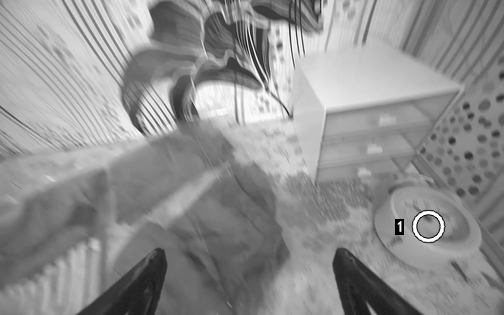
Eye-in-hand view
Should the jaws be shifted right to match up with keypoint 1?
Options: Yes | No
Yes
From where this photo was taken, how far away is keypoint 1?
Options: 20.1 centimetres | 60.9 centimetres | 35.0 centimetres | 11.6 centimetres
20.1 centimetres
